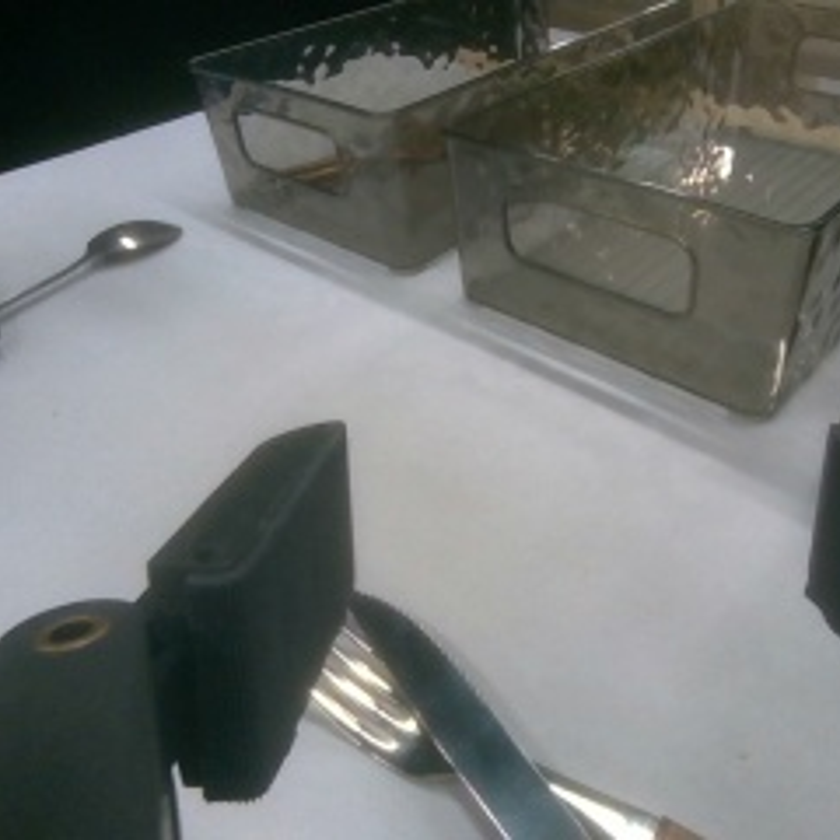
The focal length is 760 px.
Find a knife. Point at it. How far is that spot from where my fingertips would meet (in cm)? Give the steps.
Where the fingertips would meet: pixel (573, 464), depth: about 11.2 cm
Knife: pixel (502, 778), depth: about 16.9 cm
Ahead = object depth - fingertip depth = 16.9 - 11.2 = 5.7 cm
Right of the fingertips: about -1.1 cm
Down from the fingertips: about 7.4 cm
Total distance = sqrt(ahead^2 + right^2 + down^2) = sqrt(5.7^2 + (-1.1)^2 + 7.4^2) = 9.4 cm
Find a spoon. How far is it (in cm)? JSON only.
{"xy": [131, 239], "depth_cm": 39.6}
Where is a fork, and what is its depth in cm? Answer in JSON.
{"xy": [372, 715], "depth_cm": 19.3}
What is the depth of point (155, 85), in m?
0.631
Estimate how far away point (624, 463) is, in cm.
26.1
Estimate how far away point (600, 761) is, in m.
0.184
